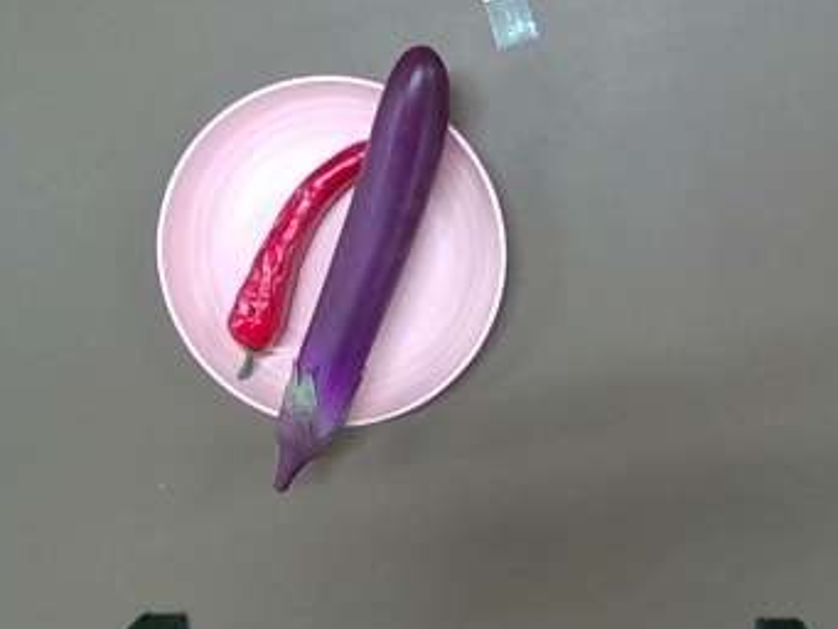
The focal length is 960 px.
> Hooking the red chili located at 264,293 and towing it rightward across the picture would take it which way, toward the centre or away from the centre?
Toward the centre
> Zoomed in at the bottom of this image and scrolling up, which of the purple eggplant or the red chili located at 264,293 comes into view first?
The red chili
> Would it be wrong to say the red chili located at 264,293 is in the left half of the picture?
No
